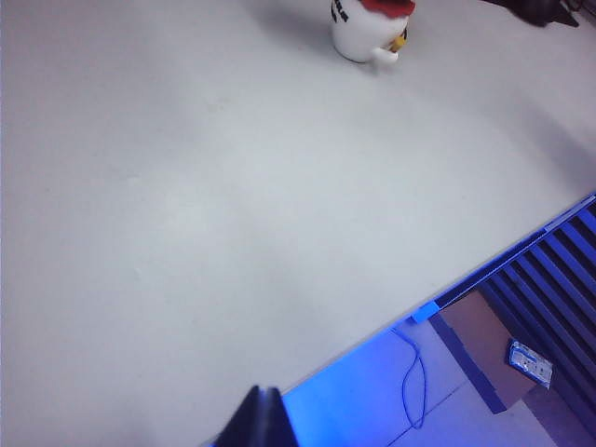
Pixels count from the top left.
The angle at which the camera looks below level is 51 degrees.
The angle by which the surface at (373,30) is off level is 88 degrees.
